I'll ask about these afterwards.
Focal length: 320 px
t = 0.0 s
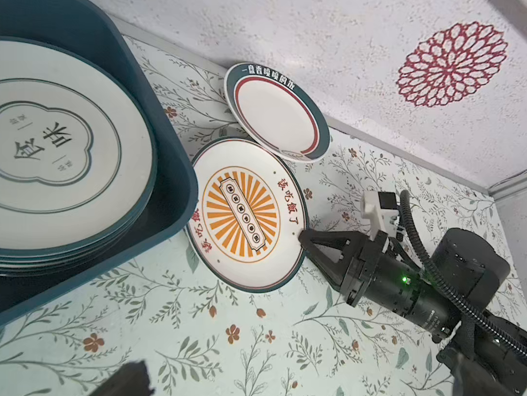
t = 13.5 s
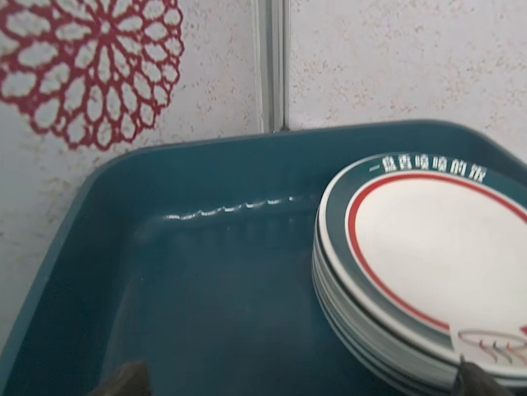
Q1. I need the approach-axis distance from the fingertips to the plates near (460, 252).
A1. 5.1 inches

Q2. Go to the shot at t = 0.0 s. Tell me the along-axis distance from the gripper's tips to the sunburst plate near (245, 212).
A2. 11.4 inches

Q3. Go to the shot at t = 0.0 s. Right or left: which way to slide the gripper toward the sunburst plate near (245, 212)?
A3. left

